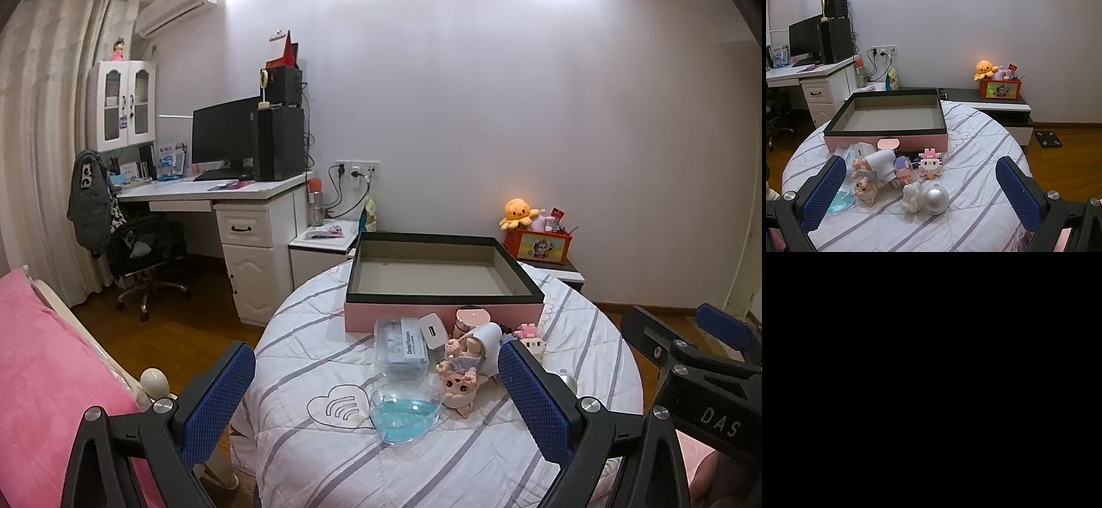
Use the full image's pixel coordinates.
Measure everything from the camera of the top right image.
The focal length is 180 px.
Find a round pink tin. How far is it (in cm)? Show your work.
Pixel: (888, 144)
Edge pixels: (877, 143), (900, 144)
Apparent size = √((900 - 877)² + (144 - 143)²) = 23 px
Actual size ≈ 4.5 cm
Distance = focal length · actual size / apparent size = 180 · 4.5 / 23 = 35.2 cm
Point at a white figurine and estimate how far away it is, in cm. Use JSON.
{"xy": [912, 197], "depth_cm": 23.9}
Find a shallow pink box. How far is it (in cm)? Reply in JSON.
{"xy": [886, 117], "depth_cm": 52.6}
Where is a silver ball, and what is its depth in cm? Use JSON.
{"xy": [937, 200], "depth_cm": 23.6}
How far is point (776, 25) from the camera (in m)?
1.59
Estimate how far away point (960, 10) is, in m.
1.29
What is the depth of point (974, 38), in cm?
137.0
